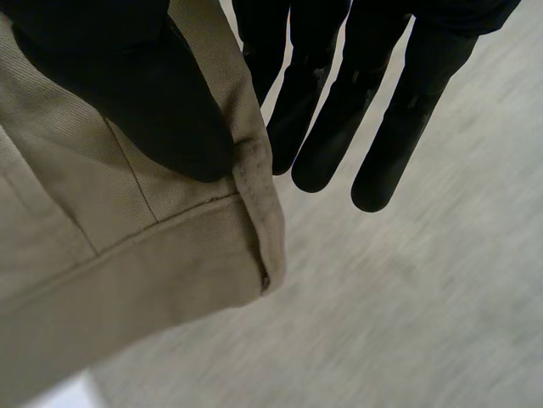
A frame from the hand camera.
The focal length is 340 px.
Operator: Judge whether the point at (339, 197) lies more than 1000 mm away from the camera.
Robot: no
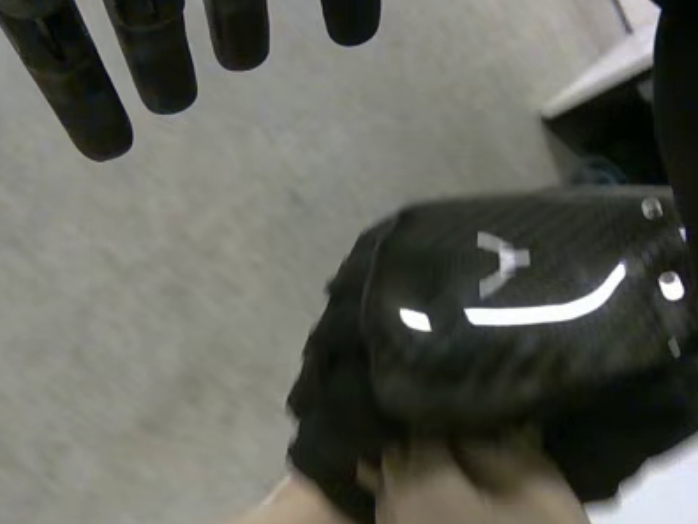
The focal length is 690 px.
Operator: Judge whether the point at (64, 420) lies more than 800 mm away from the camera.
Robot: no
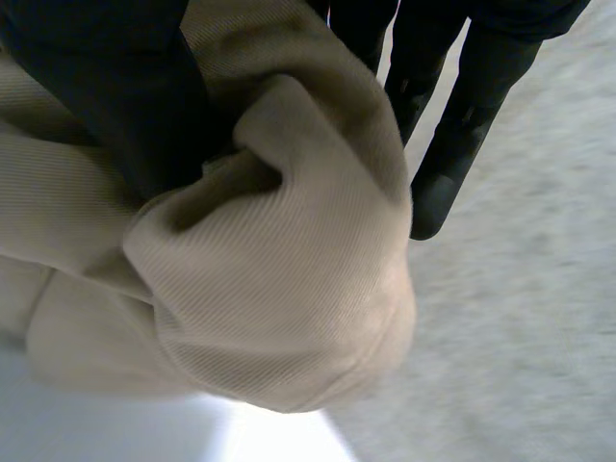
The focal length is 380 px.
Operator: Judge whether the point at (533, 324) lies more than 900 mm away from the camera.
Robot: no
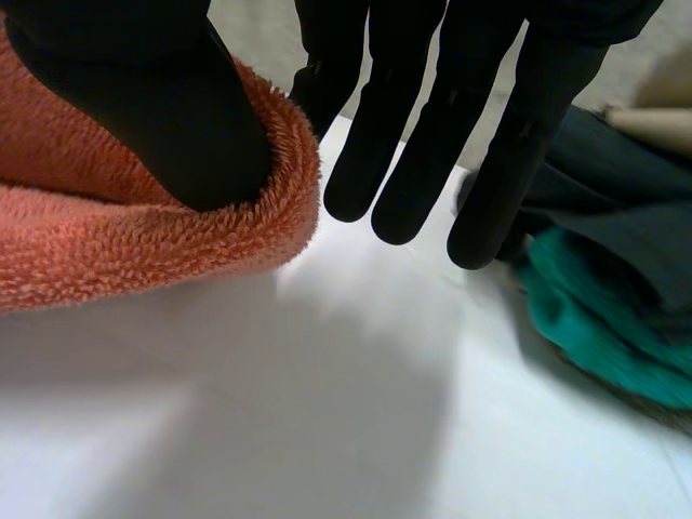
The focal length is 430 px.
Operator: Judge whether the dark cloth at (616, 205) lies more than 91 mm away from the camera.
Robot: yes
